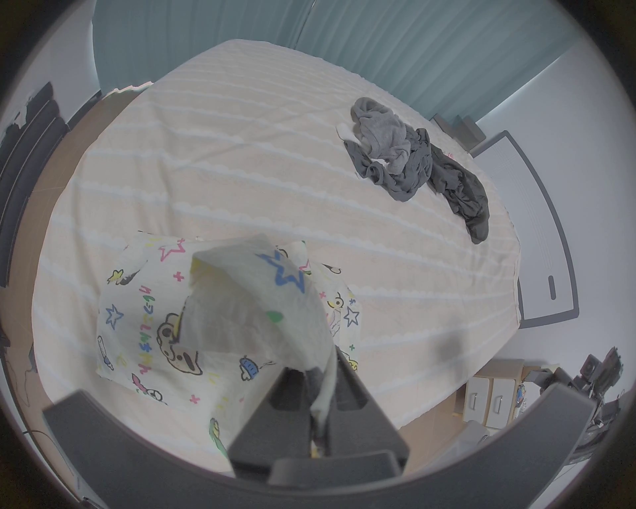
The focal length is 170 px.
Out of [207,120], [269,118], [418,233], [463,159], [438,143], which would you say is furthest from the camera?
[463,159]

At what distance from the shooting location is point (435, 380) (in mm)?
263

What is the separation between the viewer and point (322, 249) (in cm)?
25.3

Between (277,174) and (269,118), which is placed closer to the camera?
(277,174)

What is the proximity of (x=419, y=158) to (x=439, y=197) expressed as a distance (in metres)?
0.23

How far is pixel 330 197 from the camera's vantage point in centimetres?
29.2

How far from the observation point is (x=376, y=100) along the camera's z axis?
58.6 centimetres

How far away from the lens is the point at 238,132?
0.26 m

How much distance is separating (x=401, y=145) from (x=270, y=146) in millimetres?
268

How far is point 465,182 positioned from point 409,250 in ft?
1.28

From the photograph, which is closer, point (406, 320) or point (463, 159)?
point (406, 320)

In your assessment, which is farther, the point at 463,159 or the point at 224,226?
the point at 463,159

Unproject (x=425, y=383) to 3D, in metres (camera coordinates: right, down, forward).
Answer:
(0.211, 0.253, 0.252)

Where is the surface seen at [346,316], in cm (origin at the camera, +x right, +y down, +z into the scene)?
(4.0, 8.7, 22.9)

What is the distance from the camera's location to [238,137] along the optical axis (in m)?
0.26

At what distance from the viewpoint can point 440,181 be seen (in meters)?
0.43

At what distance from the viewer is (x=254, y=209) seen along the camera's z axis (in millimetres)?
232

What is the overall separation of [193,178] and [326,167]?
9.17 inches

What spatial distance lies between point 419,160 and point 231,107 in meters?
0.44

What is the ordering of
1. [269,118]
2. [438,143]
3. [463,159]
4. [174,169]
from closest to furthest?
[174,169] < [269,118] < [438,143] < [463,159]

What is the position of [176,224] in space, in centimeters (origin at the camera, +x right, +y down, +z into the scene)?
(-18.5, -3.9, 18.3)

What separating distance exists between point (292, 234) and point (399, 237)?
0.22 metres

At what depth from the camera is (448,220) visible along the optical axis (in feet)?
1.49
